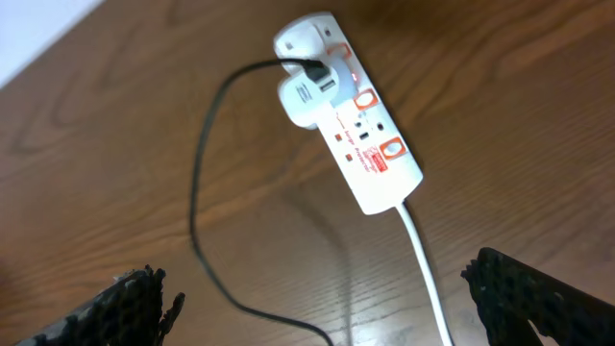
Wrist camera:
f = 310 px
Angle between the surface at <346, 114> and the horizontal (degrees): 3
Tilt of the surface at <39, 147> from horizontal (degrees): 0
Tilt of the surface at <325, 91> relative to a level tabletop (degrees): 10
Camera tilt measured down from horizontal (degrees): 73
